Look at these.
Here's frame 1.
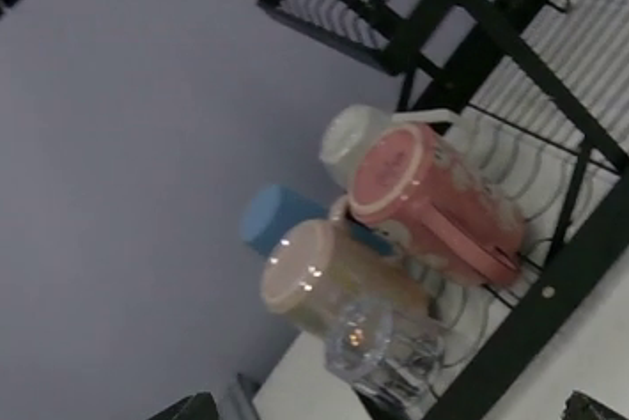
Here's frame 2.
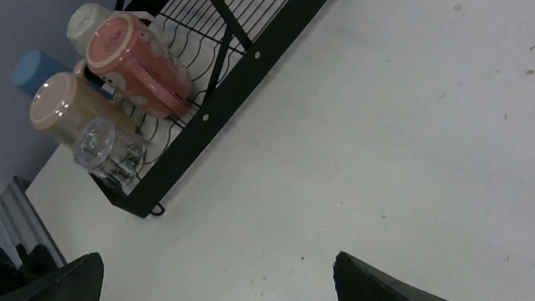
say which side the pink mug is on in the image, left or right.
left
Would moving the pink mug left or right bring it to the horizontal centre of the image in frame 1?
left
